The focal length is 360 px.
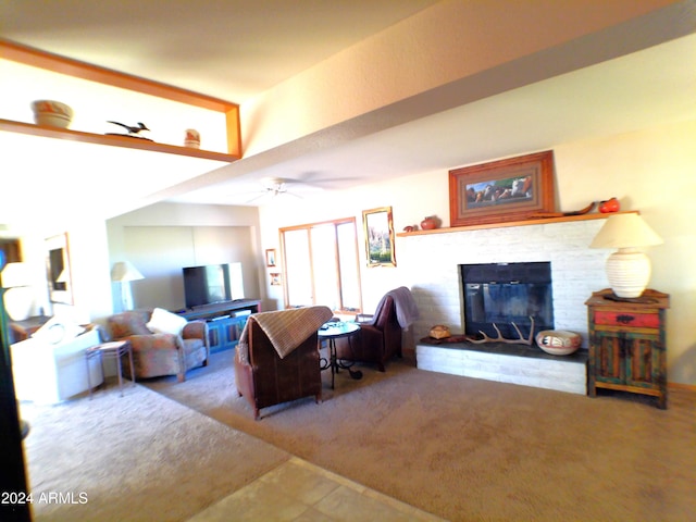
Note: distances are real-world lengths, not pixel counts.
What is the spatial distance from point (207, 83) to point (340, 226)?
13.1 ft

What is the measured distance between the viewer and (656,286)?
139 inches

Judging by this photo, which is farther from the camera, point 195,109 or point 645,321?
point 645,321

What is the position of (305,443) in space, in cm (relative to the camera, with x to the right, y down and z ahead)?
(-35, 147, 293)

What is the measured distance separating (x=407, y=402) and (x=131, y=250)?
4755 mm

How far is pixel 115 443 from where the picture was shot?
307 cm

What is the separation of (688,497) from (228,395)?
3832 millimetres

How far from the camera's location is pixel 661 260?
348 centimetres

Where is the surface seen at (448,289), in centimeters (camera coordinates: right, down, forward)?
(130, 37, 471)

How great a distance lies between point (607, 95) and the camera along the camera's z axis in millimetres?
2574

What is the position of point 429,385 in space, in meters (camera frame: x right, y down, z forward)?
(0.88, 1.36, 3.95)

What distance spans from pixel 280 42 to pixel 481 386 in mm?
3626

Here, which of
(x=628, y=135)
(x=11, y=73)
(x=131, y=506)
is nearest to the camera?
(x=11, y=73)

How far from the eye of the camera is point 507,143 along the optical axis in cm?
361

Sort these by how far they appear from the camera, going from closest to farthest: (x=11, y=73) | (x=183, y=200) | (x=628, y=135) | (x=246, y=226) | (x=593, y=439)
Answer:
(x=11, y=73) → (x=593, y=439) → (x=628, y=135) → (x=183, y=200) → (x=246, y=226)

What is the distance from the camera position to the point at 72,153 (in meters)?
3.17

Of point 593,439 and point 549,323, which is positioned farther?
point 549,323

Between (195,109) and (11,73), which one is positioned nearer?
(11,73)

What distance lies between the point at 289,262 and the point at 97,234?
3.02 metres

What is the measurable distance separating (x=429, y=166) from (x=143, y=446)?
13.4 feet

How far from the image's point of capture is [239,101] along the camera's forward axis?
7.63ft

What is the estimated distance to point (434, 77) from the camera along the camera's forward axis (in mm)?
1477

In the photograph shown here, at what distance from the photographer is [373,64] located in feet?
5.45
